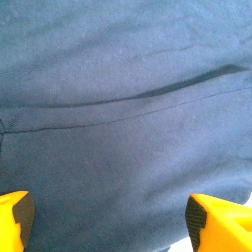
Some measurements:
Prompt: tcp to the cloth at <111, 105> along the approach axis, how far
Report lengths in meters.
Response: 0.051 meters

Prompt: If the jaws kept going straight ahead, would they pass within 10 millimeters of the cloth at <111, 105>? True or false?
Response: False

